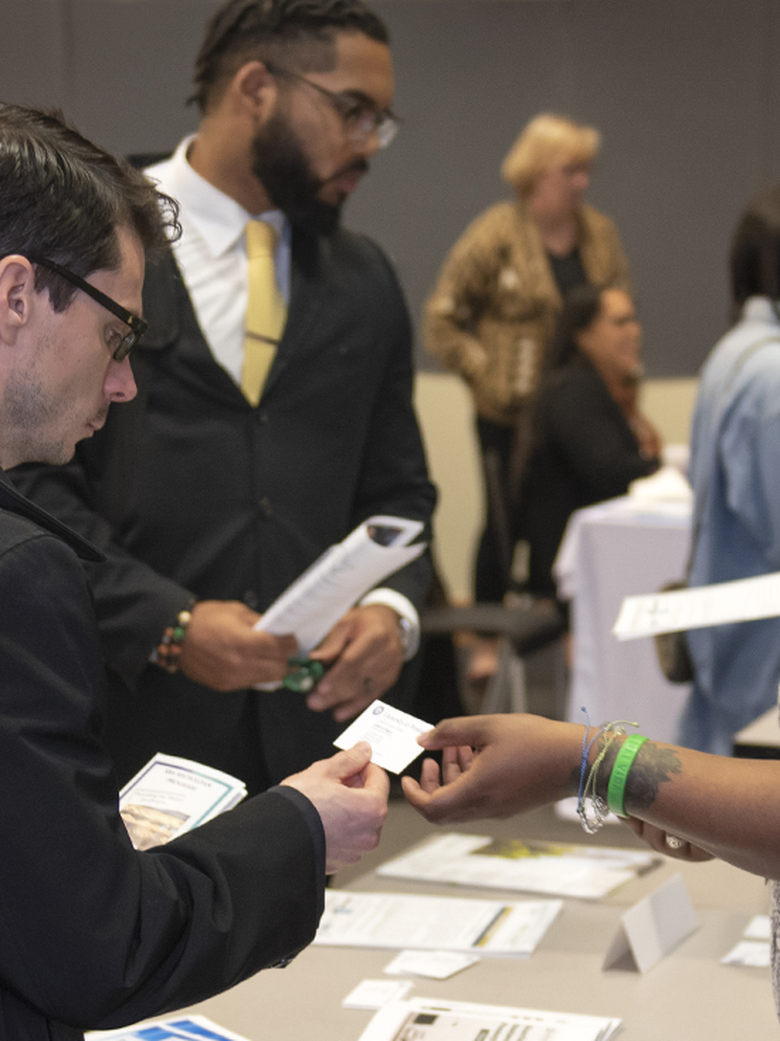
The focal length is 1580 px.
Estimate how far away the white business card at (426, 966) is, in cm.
191.9
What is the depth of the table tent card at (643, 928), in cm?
194.4
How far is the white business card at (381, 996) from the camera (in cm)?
182.4
